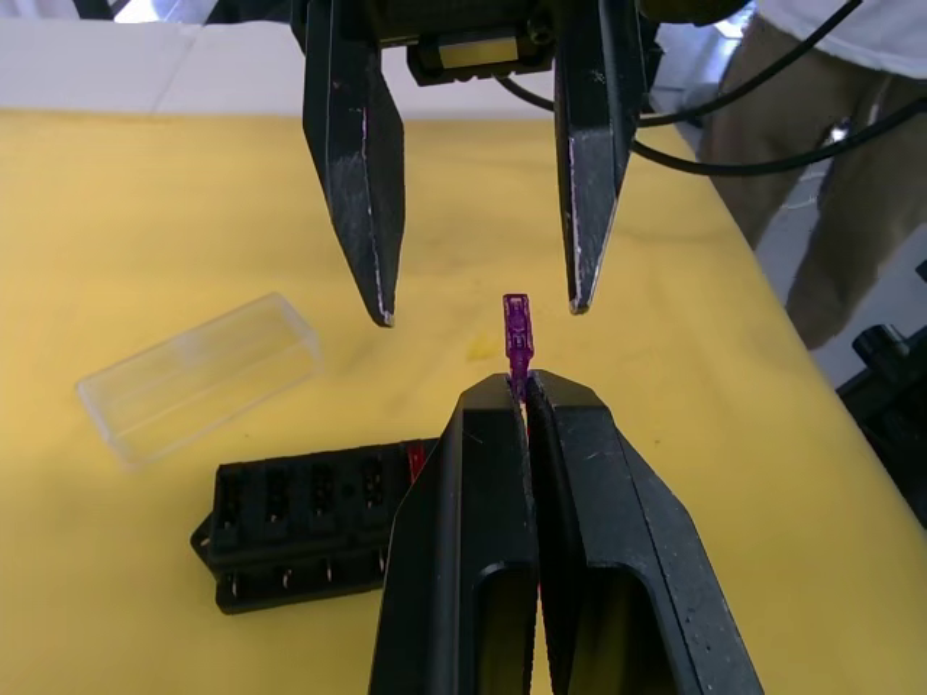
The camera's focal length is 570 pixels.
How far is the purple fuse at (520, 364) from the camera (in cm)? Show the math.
Real size ≈ 1.8 cm
Edges: (515, 295), (524, 403)
Apparent size = √((524 − 515)² + (403 − 295)²) = 108 px
Depth = focal length × real size ÷ apparent size = 570 × 1.8 ÷ 108 = 9.5 cm
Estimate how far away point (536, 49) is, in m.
0.135
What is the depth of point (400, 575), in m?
0.061
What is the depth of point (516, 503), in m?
0.063
